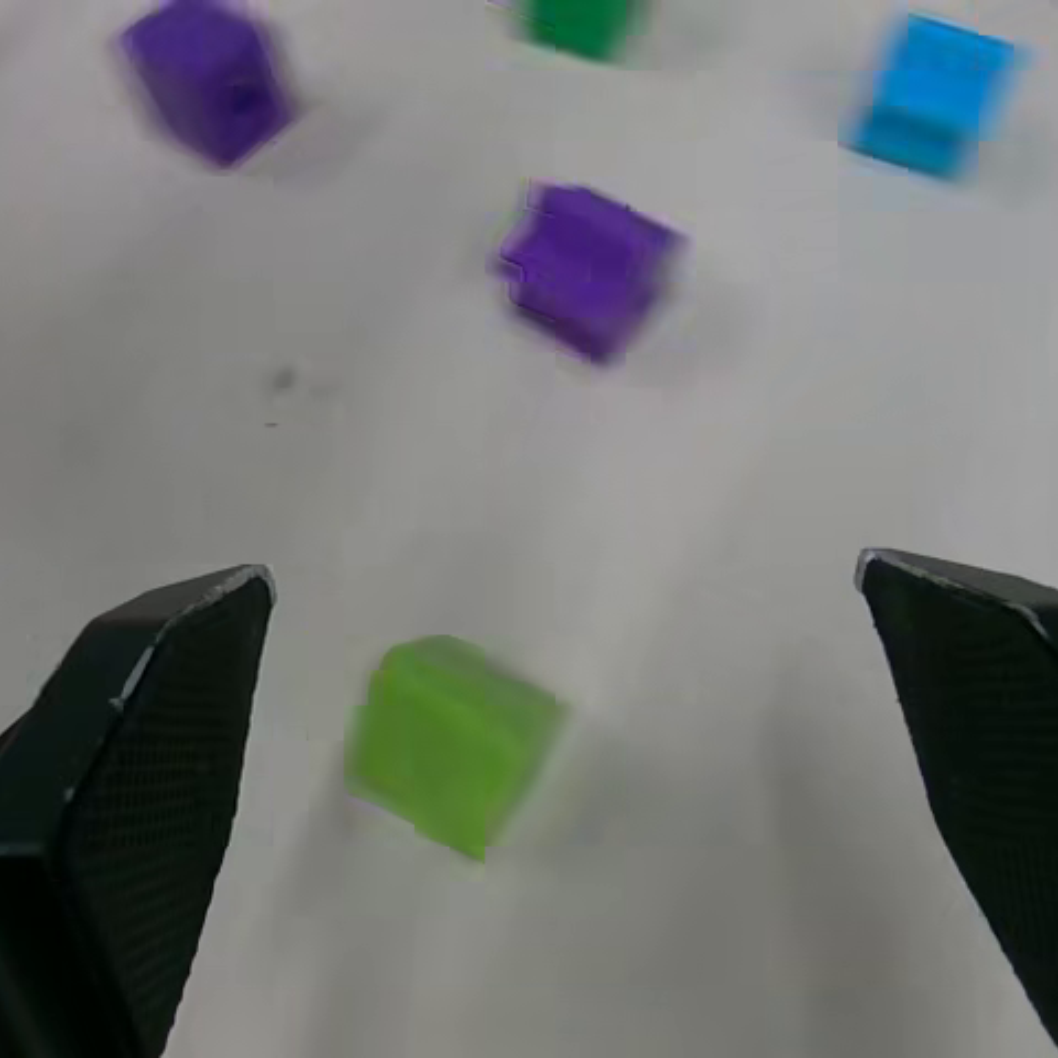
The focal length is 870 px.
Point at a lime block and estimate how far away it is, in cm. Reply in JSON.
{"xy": [450, 743], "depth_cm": 13.6}
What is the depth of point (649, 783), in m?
0.149
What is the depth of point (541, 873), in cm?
14.4
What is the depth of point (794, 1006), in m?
0.112
